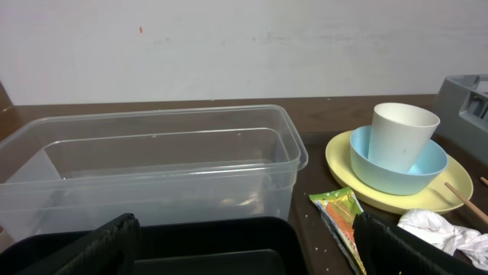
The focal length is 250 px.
Gripper-frame vertical error to the tissue near (x=442, y=230) in centimetres? -> To line the gripper up with the tissue near (x=442, y=230) in its own frame, it must move 12.6 cm down.
On which side, left or right, of the fingers is the tub near (x=153, y=163)? -> Relative to the gripper, the tub near (x=153, y=163) is on the left.
Which is nearer the gripper, the plate near (x=343, y=156) or the cup near (x=403, y=136)? -> The fingertips lie closer to one of the cup near (x=403, y=136) and the plate near (x=343, y=156): the cup.
How big is the gap between the gripper tips and the wrapper near (x=339, y=210) in centimetres? -> The wrapper near (x=339, y=210) lies roughly 23.5 cm from the fingertips.
